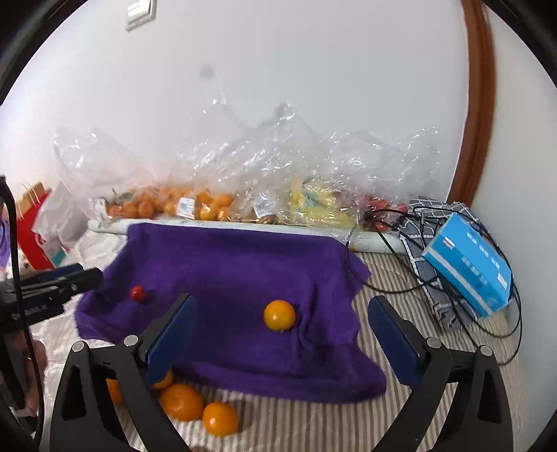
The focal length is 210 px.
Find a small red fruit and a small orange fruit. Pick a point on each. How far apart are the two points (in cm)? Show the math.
Small red fruit: at (138, 294), depth ≈ 23.2 cm
Small orange fruit: at (279, 314), depth ≈ 21.3 cm
Difference across the image ≈ 19.0 cm
Depth difference = 23.2 − 21.3 = 1.9 cm
Distance = √(difference across the image² + depth difference²) = √(19.0² + 1.9²) = 19.1 cm
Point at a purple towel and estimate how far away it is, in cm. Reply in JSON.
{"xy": [235, 272], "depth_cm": 29.4}
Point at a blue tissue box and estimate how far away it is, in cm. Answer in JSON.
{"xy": [459, 253], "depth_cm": 21.3}
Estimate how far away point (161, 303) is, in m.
0.24
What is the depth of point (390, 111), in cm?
35.0
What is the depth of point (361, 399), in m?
0.16
